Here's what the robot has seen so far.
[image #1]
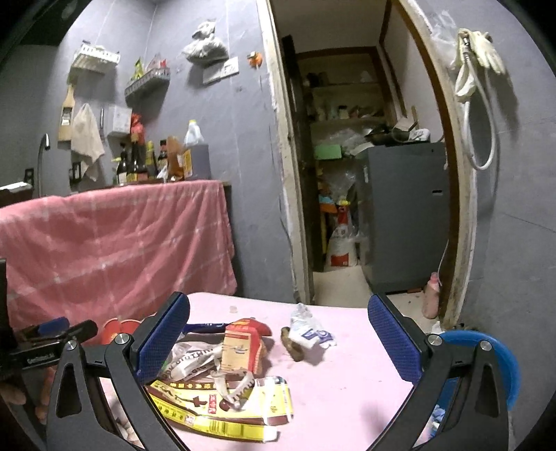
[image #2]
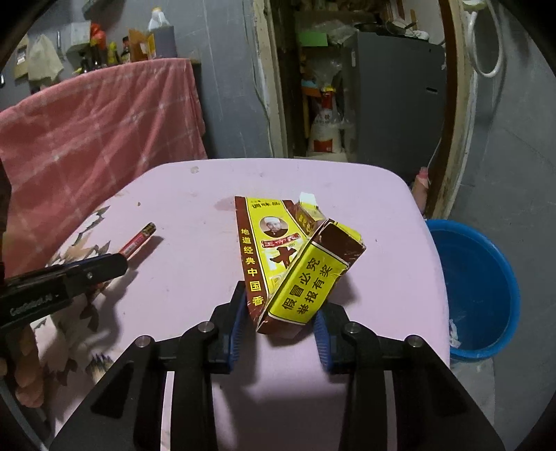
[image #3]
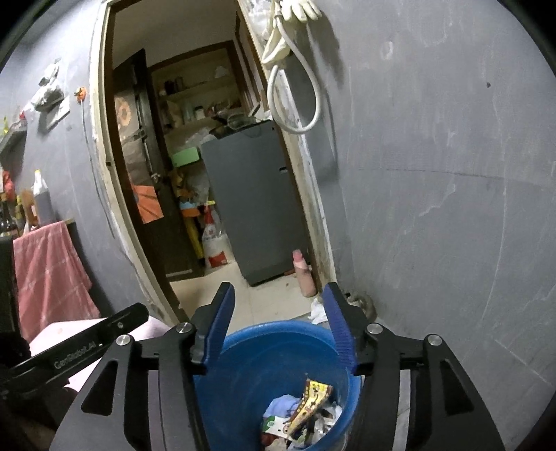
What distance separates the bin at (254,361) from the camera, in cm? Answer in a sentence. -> I'd say 37.1 centimetres.
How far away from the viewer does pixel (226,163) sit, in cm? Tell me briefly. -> 102.2 centimetres from the camera.
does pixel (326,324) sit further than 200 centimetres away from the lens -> No
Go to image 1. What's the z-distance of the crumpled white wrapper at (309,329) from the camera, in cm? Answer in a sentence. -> Its depth is about 23.8 centimetres.
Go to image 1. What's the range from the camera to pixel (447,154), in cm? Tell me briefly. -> Around 64.1 centimetres.
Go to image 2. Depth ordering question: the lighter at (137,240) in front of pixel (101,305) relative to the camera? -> No
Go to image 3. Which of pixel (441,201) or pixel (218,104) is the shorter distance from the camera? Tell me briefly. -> Closer: pixel (441,201)
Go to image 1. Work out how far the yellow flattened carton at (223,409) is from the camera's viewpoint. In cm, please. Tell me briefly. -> About 15.1 centimetres from the camera.
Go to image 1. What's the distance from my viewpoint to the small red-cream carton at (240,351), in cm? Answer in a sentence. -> The depth is 21.4 centimetres.
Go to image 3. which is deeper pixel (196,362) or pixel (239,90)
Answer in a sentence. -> Pixel (239,90) is the farther one.
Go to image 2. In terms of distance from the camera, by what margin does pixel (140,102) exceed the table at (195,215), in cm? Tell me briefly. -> 13.4 centimetres more distance.
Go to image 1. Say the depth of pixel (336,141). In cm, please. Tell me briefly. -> Close to 173.6 centimetres.
